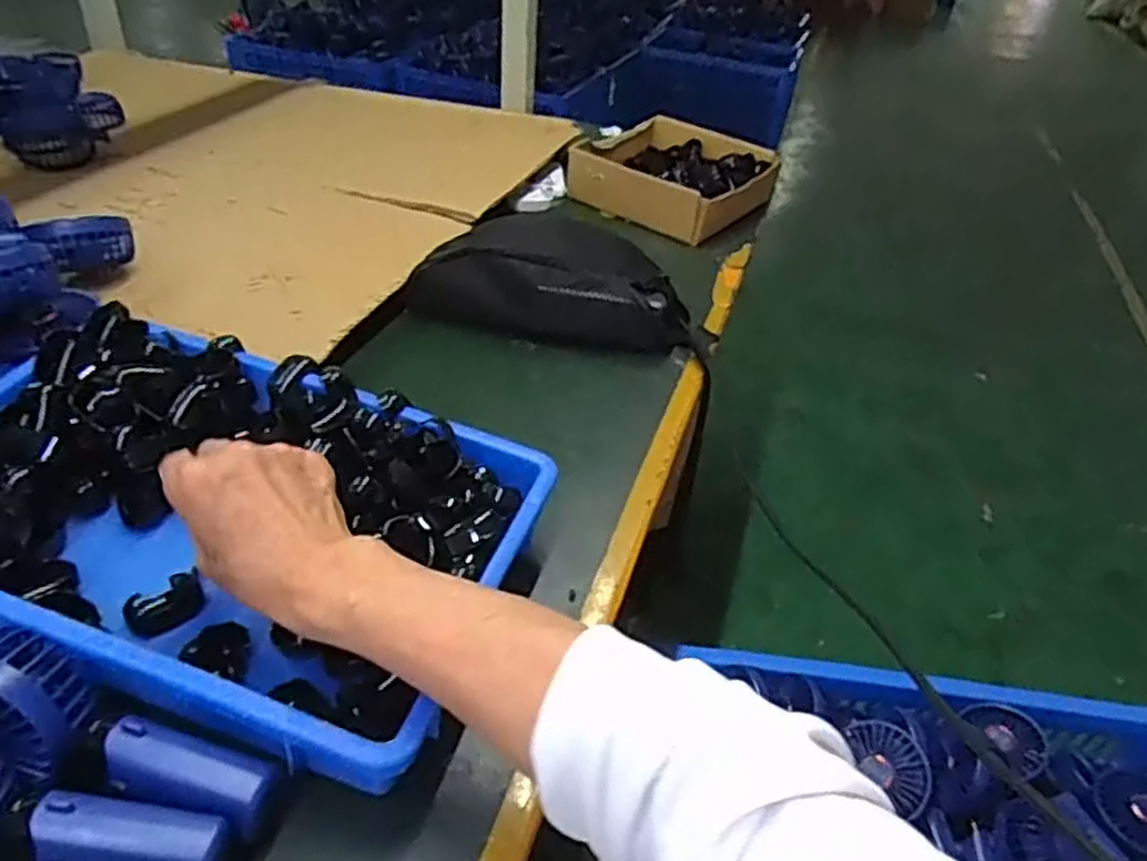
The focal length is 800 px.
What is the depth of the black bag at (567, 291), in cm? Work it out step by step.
Opposite edges: (411, 275), (696, 331)
True size ~ 29.0 cm
Size in pixels = sqrt((696 - 411)**2 + (331 - 275)**2) = 290 px
Depth = focal length * true size / size in pixels = 800 * 29.0 / 290 = 80.0 cm
